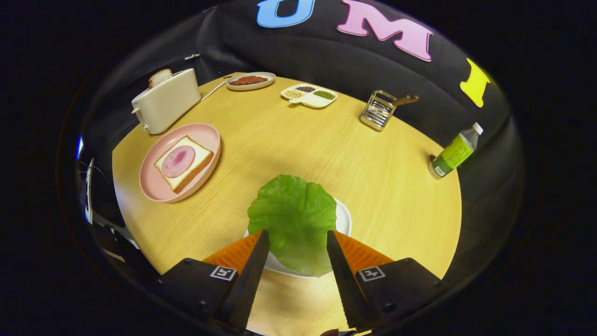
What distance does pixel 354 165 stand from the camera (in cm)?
28.8

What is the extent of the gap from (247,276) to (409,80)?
66.6 cm

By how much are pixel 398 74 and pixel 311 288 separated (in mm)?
694

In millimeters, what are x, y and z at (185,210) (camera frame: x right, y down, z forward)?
(-202, 71, 199)

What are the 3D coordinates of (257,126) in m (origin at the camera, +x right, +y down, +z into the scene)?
(-0.109, -0.130, 0.339)

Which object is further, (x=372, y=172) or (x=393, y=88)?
(x=393, y=88)

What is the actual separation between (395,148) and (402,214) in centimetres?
20.0

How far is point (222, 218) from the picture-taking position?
0.206 metres

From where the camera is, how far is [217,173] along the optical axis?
0.254m

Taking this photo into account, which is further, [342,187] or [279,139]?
[279,139]

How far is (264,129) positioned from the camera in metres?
0.333

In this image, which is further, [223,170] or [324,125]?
[324,125]

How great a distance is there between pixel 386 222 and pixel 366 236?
0.154 ft

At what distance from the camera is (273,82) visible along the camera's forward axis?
19.90 inches

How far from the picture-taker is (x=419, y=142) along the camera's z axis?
373mm

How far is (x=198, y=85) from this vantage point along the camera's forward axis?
2.312 ft

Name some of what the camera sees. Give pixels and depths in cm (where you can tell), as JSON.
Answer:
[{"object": "bread", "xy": [183, 162], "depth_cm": 21.3}, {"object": "leafy greens", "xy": [294, 219]}]

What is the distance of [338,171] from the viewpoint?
0.278 metres
